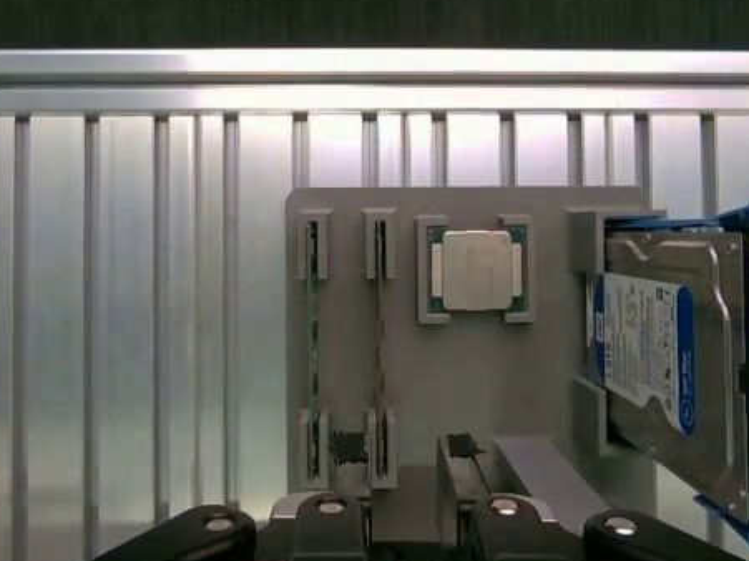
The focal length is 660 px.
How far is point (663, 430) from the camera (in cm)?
27.6
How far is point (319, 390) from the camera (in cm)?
36.3
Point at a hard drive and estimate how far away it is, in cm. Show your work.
Pixel: (703, 384)
Edges: (693, 231), (699, 492)
Apparent size = √((699 − 693)² + (492 − 231)²) = 261 px
Actual size ≈ 10.0 cm
Depth = focal length × actual size ÷ apparent size = 660 × 10.0 ÷ 261 = 25.3 cm
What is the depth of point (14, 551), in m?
0.362
